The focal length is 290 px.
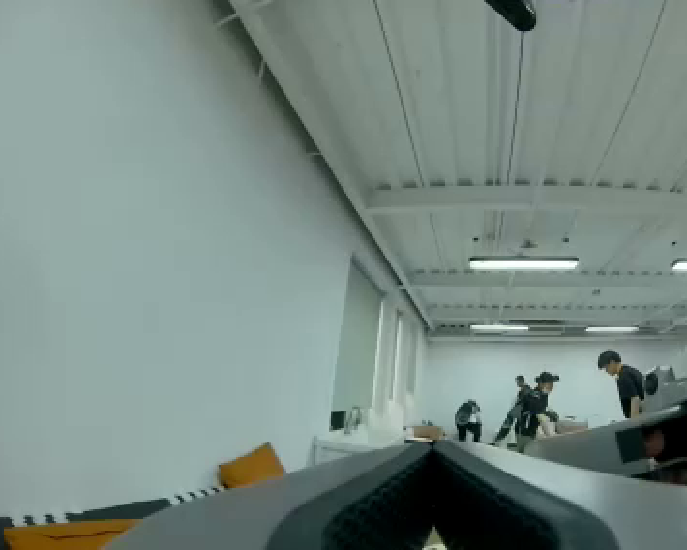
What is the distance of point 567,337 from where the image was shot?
392.9cm

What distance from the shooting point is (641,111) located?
1073 mm

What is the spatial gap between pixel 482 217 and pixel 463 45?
5.507ft

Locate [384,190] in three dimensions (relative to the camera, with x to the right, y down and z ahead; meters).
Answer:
(0.339, -0.752, 2.530)

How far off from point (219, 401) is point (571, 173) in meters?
2.77

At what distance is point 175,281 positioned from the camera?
3.853 feet

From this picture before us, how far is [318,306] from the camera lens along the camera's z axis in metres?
2.21

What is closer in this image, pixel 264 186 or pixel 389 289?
pixel 264 186

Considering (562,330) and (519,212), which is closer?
(519,212)

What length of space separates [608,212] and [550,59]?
136.8cm

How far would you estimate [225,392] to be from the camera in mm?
1356

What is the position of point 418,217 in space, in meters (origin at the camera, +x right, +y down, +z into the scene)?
(0.743, -0.590, 2.846)

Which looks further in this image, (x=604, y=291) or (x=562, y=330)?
(x=562, y=330)

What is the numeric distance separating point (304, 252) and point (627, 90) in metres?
2.34

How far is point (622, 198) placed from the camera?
161.5cm

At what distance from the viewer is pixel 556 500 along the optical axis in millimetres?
41

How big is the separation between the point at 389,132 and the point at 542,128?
106.7 cm

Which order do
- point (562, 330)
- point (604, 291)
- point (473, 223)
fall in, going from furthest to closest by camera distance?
point (562, 330) > point (604, 291) > point (473, 223)

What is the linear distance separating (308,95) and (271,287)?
3.795 ft

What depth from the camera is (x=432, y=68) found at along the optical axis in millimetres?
1449

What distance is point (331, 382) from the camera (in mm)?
2313

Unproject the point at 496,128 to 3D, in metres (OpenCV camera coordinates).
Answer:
(0.976, -1.027, 1.677)

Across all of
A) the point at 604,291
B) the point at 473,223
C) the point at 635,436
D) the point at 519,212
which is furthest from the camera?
the point at 604,291
